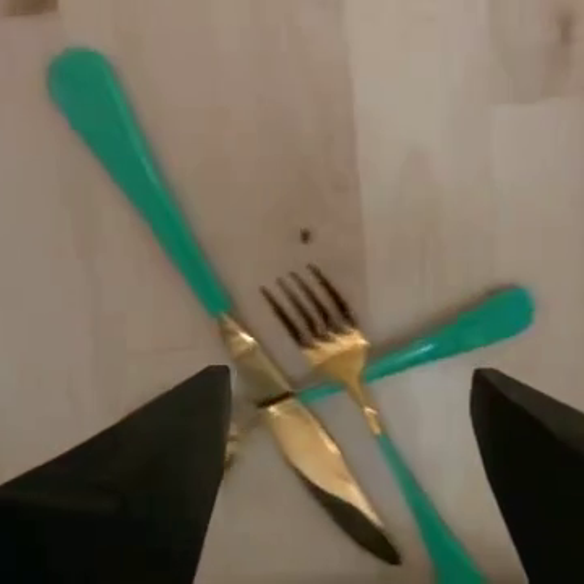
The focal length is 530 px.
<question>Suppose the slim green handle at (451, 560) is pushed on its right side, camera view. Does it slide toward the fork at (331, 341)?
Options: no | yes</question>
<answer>yes</answer>
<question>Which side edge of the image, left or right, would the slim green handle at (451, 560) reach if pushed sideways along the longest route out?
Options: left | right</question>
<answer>left</answer>
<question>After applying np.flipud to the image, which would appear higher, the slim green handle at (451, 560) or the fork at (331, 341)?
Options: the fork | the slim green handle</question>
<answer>the slim green handle</answer>
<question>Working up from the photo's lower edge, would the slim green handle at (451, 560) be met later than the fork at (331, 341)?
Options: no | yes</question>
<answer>no</answer>
